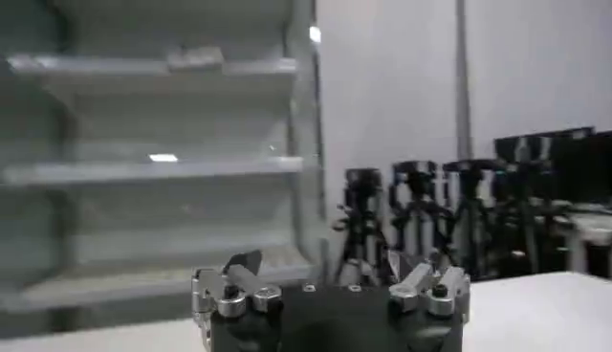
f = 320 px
Need to know how much deeper pixel x=346, y=20 is than pixel x=146, y=122. Give it in m. 0.38m
Guess how far pixel x=115, y=132 is from the lens. Give it in m. 1.30m
Tell me which of pixel x=567, y=131 and pixel x=257, y=232 is more distant from the lens. pixel x=567, y=131
Measured from the camera, is pixel x=473, y=146 farther than pixel x=527, y=200? yes
